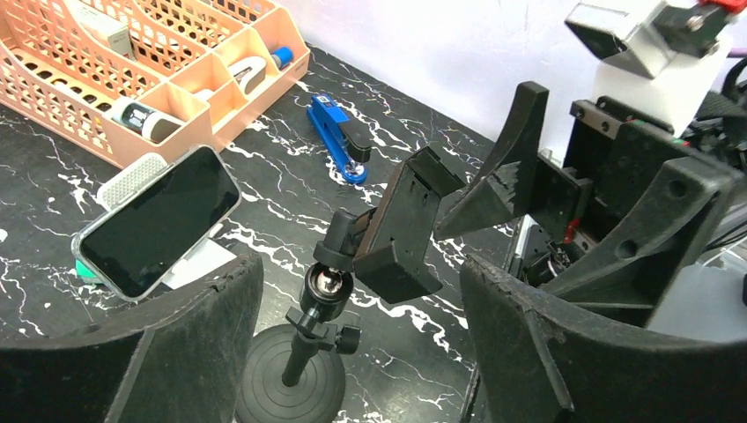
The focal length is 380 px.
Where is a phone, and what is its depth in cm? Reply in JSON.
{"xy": [136, 241], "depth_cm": 31.9}
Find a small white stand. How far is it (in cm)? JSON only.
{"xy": [209, 256], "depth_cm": 42.0}
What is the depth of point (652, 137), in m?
0.18
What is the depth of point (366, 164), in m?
0.57
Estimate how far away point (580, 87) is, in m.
0.58
